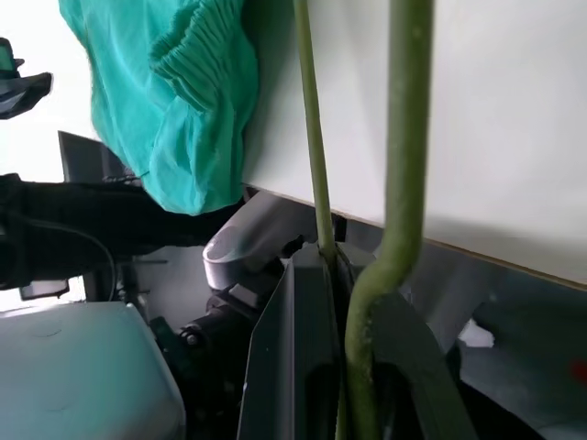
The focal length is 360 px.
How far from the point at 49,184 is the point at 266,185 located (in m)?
0.949

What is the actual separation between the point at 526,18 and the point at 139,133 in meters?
0.216

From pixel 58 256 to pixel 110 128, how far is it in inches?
29.53

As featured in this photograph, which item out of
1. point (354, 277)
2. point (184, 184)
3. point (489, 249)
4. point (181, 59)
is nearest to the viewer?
point (354, 277)

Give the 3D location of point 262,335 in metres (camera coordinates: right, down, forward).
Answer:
(-0.005, 0.021, 0.066)

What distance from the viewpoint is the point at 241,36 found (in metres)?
0.146

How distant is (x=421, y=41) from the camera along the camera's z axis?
1.92 inches

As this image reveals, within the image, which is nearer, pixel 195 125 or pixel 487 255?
pixel 487 255

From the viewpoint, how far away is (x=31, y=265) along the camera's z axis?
0.837m

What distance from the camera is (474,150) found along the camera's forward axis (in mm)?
97

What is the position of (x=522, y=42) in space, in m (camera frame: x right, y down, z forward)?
(0.054, -0.042, 0.084)

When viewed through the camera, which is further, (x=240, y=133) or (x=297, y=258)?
(x=240, y=133)

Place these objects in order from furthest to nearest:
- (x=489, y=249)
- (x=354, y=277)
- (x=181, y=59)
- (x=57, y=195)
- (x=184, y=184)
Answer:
(x=57, y=195)
(x=184, y=184)
(x=181, y=59)
(x=489, y=249)
(x=354, y=277)

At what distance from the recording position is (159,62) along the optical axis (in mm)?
136

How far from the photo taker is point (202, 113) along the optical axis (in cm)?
15.6

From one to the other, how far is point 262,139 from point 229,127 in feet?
0.054

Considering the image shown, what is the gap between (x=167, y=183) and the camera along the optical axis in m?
0.199

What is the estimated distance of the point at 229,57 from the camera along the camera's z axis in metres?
0.148

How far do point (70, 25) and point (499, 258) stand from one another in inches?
14.42

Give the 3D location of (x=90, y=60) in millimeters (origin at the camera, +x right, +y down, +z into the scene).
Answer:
(-149, -119, 266)

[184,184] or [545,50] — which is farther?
[184,184]

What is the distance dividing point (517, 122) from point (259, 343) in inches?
3.14

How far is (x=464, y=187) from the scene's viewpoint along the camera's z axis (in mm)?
101
